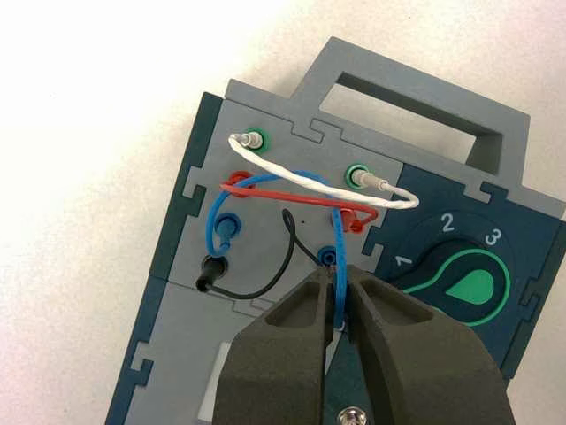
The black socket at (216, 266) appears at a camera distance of 0.194 m.
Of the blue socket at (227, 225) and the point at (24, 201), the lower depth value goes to the blue socket at (227, 225).
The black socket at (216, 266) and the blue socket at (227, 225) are 0.022 m apart.
